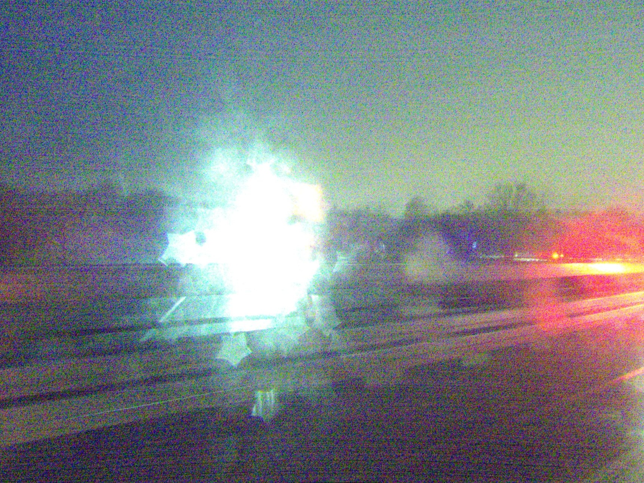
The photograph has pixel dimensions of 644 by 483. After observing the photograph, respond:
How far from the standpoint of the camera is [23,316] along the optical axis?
87.4 inches

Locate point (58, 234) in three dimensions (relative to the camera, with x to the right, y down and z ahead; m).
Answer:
(-26.92, -0.74, 42.37)

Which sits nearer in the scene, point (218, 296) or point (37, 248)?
point (218, 296)

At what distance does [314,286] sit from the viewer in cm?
307

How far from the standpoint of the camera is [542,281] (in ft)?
15.5

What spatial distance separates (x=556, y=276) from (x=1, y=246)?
3698 centimetres

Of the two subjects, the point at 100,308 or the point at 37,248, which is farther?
the point at 37,248

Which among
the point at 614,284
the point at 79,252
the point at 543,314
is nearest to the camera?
the point at 543,314

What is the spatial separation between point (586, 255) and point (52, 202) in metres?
51.9

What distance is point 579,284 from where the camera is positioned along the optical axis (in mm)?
5782

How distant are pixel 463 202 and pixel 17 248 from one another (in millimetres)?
44351

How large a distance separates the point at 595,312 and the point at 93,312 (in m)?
5.76

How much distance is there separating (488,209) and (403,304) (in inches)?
1730

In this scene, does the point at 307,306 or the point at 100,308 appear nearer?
the point at 100,308

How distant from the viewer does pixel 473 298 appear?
14.3 ft

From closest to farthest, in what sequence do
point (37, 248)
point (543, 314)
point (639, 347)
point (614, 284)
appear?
1. point (543, 314)
2. point (639, 347)
3. point (614, 284)
4. point (37, 248)

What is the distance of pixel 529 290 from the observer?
4598 millimetres

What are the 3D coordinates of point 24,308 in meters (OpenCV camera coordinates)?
(-1.60, 0.35, 2.23)

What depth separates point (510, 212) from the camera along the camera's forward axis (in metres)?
42.0

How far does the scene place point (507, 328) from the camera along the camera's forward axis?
12.9 feet

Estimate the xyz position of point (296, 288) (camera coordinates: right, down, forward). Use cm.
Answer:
(-19, 34, 301)

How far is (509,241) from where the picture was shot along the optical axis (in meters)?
42.7

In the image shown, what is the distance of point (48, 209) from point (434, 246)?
46.6 m
